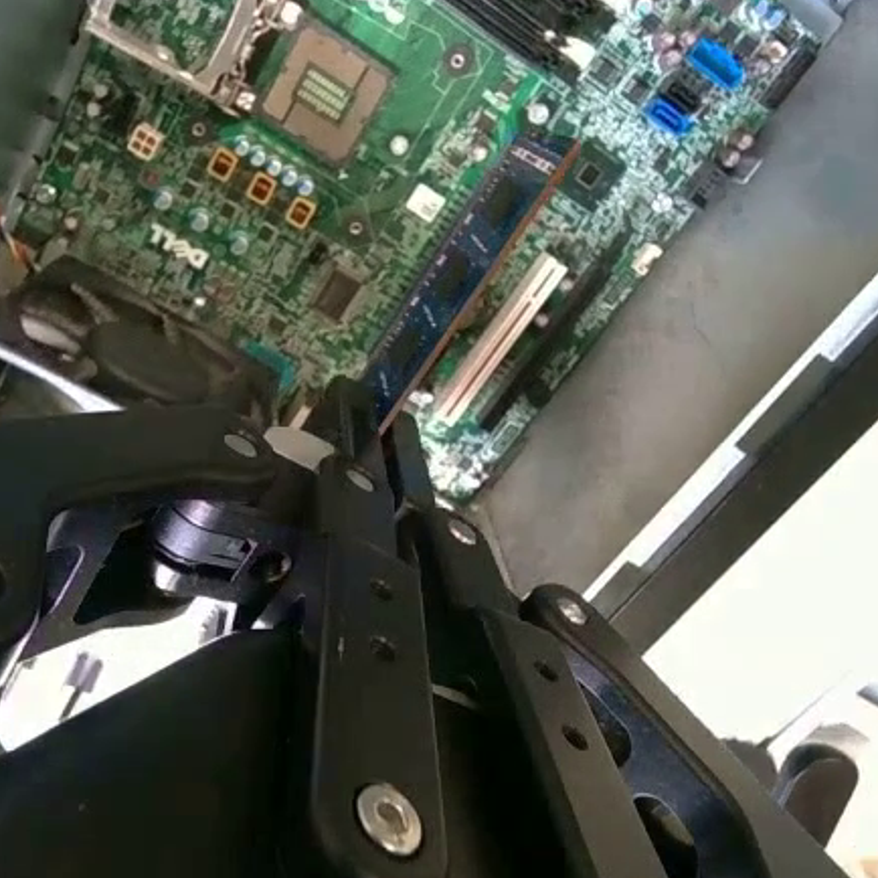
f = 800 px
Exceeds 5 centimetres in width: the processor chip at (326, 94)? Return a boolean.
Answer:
False
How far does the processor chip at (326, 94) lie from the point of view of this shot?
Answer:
0.316 metres
